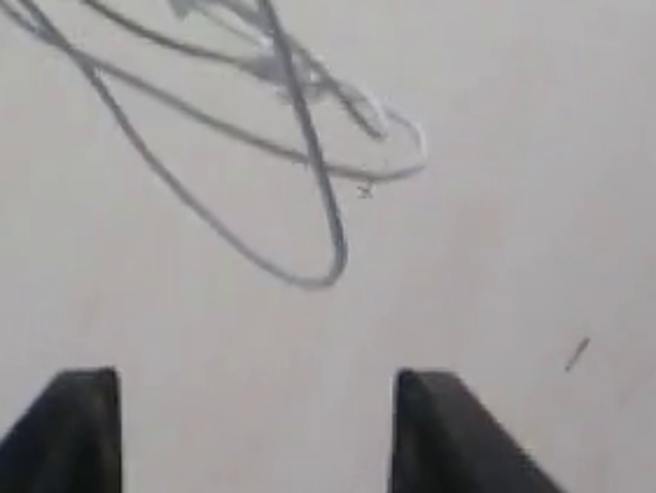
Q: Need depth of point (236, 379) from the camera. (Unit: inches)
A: Close to 18 inches.
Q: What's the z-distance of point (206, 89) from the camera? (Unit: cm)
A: About 52 centimetres.
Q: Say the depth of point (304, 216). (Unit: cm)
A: I'd say 48 centimetres.
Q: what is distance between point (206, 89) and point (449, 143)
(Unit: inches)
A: It comes to 5 inches.
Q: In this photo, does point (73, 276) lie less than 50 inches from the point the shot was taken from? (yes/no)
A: Yes.
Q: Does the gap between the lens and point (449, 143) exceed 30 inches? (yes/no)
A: No.
